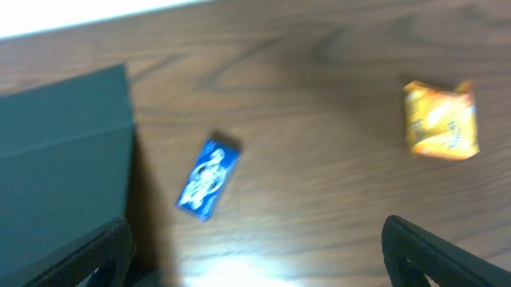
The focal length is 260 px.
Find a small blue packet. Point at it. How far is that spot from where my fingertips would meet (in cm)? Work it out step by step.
Where the fingertips would meet: at (252, 237), depth ≈ 9.5 cm
Small blue packet: at (197, 199), depth ≈ 26.8 cm
Ahead = object depth − fingertip depth = 26.8 − 9.5 = 17.3 cm
Right of the fingertips ≈ -5.7 cm
Down from the fingertips ≈ 2.5 cm
Straight-line distance = √(ahead² + right² + down²) = √(17.3² + (-5.7)² + 2.5²) = 18.4 cm
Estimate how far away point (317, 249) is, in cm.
27.4
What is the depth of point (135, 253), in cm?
29.1
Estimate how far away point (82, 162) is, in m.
0.29
